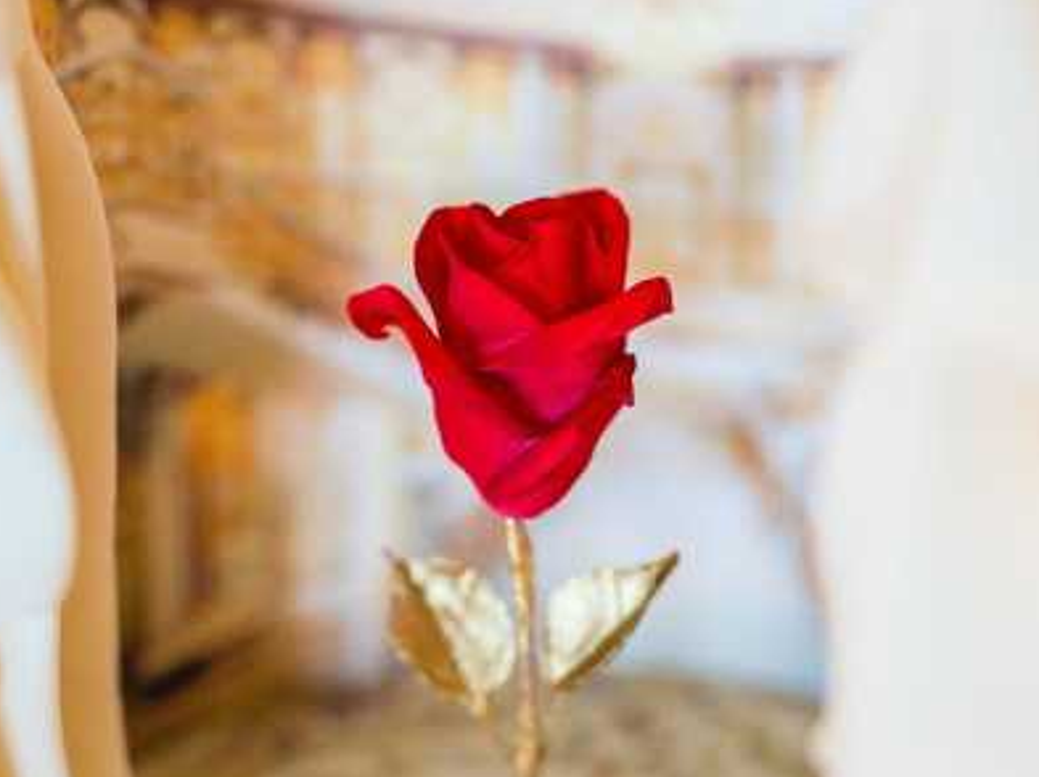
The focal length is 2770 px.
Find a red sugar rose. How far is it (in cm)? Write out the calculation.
Position in the image: (522, 336)
Endpoints: (511, 516), (530, 199)
Size in pixels = sqrt((530 - 511)^2 + (516 - 199)^2) = 318 px
True size ≈ 4.3 cm
Distance from the camera = focal length * true size / size in pixels = 2770 * 4.3 / 318 = 37.5 cm
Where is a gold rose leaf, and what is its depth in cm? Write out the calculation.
Position in the image: (450, 630)
Endpoints: (395, 553), (495, 699)
Size in pixels = sqrt((495 - 395)^2 + (699 - 553)^2) = 177 px
True size ≈ 2.6 cm
Distance from the camera = focal length * true size / size in pixels = 2770 * 2.6 / 177 = 40.7 cm
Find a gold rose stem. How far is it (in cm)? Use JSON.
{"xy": [524, 728], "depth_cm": 39.8}
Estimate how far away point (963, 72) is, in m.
0.298
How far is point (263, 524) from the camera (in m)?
0.508
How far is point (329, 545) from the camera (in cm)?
50.9
